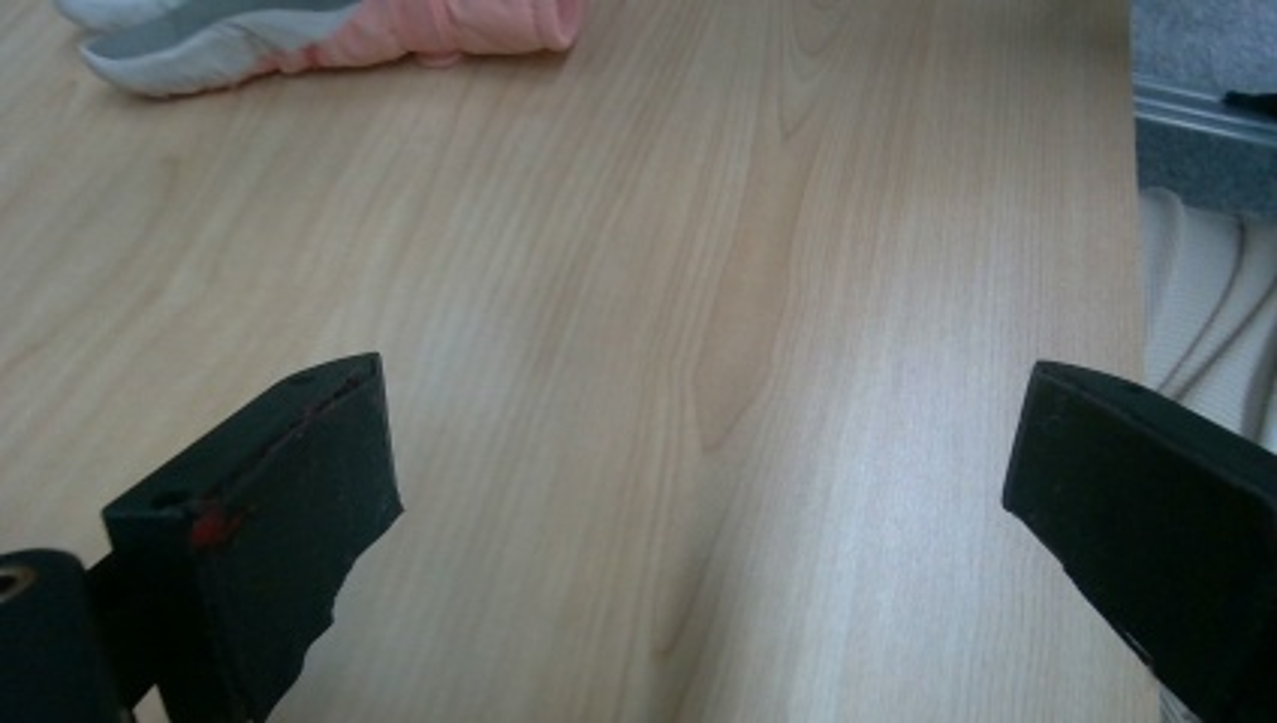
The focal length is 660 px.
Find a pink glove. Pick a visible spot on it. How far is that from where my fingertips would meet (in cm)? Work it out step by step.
Where the fingertips would meet: at (694, 405), depth ≈ 11.4 cm
Pink glove: at (188, 46), depth ≈ 24.2 cm
Forward = object depth - fingertip depth = 24.2 - 11.4 = 12.8 cm
Right of the fingertips ≈ -17.8 cm
Down from the fingertips ≈ -12.5 cm
Straight-line distance = sqrt(forward^2 + right^2 + down^2) = sqrt(12.8^2 + (-17.8)^2 + (-12.5)^2) = 25.2 cm
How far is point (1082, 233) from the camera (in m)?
0.23
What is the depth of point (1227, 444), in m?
0.07
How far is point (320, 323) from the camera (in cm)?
21.6
